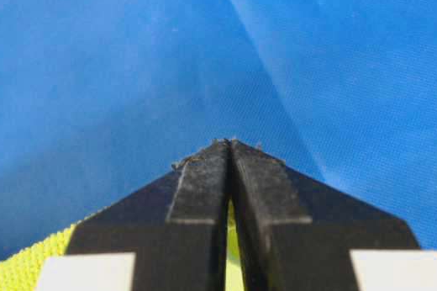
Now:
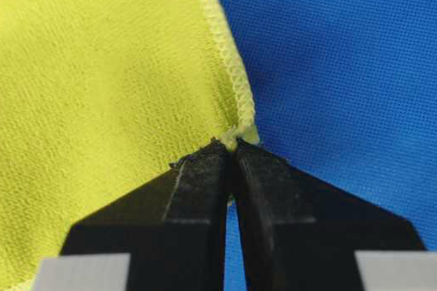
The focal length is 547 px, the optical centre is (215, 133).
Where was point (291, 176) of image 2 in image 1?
on the gripper
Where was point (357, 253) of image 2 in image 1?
on the gripper
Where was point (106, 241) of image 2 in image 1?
on the gripper
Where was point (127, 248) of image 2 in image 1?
on the gripper
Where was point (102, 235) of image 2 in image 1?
on the gripper
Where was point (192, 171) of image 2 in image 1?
on the gripper
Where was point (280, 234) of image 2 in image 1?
on the gripper
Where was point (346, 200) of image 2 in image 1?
on the gripper
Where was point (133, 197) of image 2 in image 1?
on the gripper
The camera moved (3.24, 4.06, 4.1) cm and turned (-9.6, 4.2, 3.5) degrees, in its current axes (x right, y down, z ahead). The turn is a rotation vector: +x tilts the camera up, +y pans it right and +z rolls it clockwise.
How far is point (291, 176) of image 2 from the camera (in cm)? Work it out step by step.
In image 1: it moves with the camera, so can't triangulate
Estimated depth ≈ 11.5 cm
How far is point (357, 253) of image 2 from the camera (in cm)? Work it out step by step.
In image 1: it moves with the camera, so can't triangulate
Estimated depth ≈ 7.8 cm
